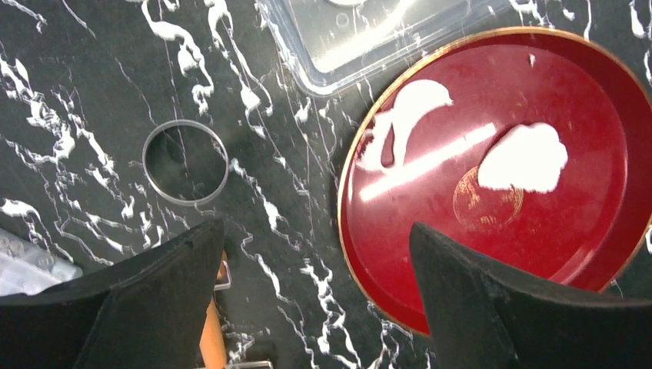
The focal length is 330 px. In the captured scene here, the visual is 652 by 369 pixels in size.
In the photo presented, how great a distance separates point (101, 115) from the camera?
29.1 centimetres

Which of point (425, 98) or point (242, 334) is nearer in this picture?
point (425, 98)

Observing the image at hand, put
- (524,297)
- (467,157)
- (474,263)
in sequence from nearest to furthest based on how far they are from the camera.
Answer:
(524,297) → (474,263) → (467,157)

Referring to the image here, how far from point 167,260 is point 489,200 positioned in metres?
0.312

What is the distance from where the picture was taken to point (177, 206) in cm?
31.7

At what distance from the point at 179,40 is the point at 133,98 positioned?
2.58 inches

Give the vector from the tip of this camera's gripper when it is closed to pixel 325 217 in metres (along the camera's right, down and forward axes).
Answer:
(0.008, 0.011, 0.177)

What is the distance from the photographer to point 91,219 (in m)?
0.316

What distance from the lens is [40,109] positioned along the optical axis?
11.30 inches

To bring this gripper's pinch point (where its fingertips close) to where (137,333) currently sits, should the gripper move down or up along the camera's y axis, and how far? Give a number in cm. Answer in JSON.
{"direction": "down", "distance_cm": 1.8}

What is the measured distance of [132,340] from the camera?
78 millimetres

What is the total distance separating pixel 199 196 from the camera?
1.034 feet

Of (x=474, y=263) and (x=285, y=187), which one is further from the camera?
(x=285, y=187)

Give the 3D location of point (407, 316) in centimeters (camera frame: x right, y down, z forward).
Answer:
(9.0, 13.3, 34.2)

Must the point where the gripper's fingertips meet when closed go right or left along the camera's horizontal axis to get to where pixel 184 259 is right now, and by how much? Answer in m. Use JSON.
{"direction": "left", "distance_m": 0.041}

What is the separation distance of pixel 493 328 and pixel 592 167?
337 millimetres

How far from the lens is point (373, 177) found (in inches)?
12.28

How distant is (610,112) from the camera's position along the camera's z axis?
0.307 metres

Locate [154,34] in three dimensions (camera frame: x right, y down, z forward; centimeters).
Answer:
(-13.8, -12.8, 27.6)

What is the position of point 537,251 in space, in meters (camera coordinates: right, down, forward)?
(0.227, 0.067, 0.344)

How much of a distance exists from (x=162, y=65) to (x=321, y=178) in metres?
0.170

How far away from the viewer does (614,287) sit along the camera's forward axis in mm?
363

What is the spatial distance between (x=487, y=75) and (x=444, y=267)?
248 millimetres

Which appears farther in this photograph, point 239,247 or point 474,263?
point 239,247

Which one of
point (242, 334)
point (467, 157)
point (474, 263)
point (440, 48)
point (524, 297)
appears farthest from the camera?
point (242, 334)

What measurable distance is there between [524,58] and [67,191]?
0.434 meters

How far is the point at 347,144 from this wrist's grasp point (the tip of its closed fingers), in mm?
171
